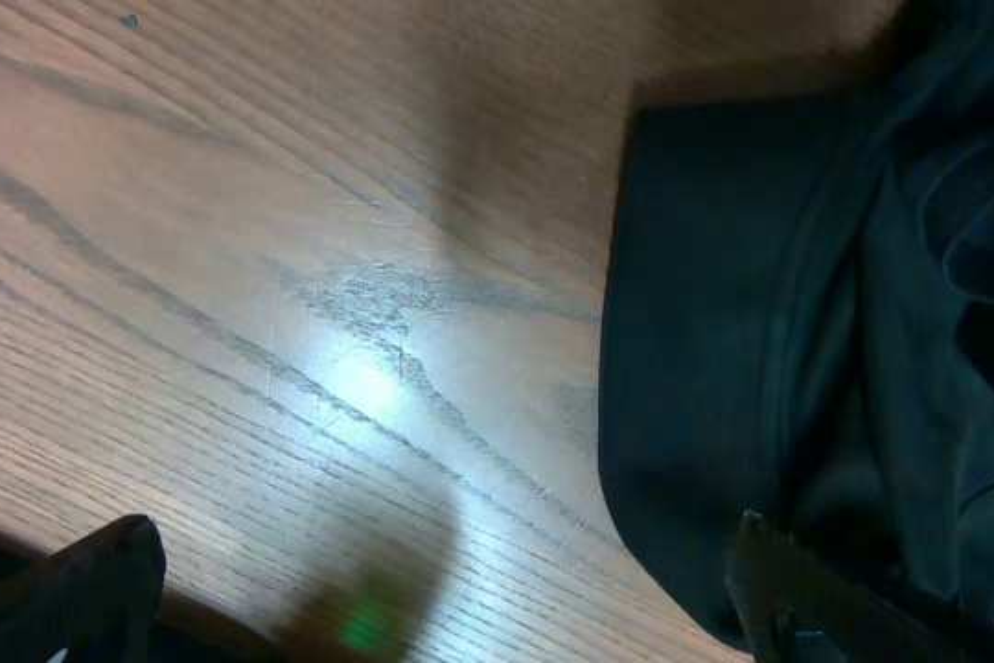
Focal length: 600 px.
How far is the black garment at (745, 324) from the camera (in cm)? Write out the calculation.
Physical span ≈ 12.4 cm
Edges: (604, 324), (958, 324)
Span in the image = 958 - 604 = 354 px
Distance = focal length * physical span / span in the image = 600 * 12.4 / 354 = 21.0 cm
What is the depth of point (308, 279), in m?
0.228
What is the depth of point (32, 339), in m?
0.241
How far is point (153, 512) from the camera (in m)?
0.254
